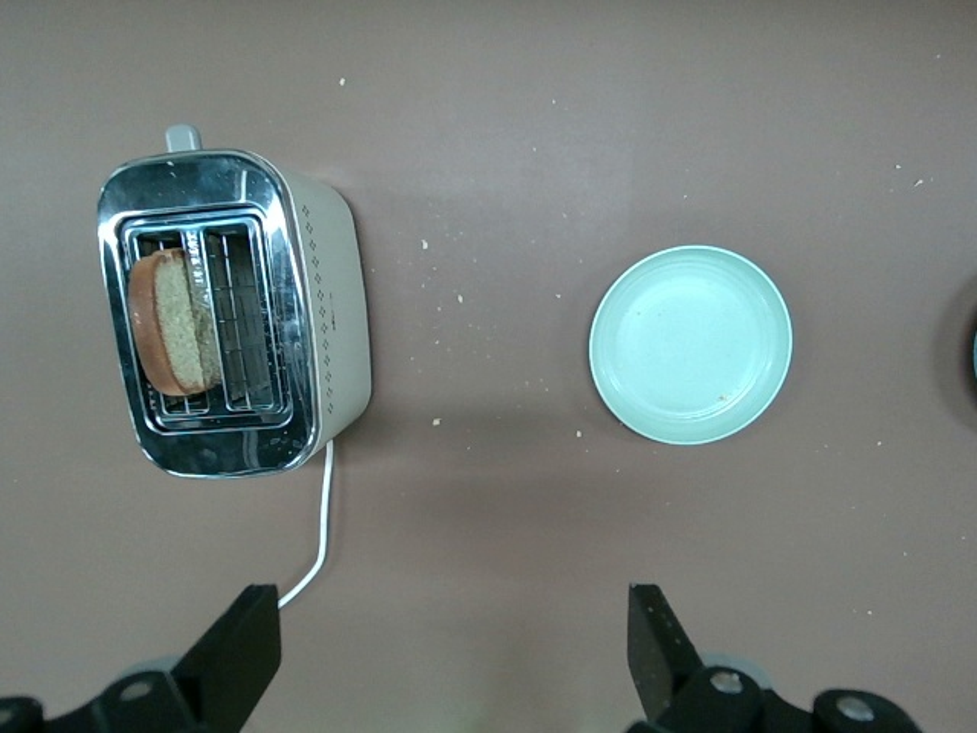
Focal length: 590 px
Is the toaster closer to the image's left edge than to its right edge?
yes
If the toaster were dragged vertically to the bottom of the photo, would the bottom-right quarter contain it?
no
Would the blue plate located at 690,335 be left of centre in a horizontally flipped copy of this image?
yes
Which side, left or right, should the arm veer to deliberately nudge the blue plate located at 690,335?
right
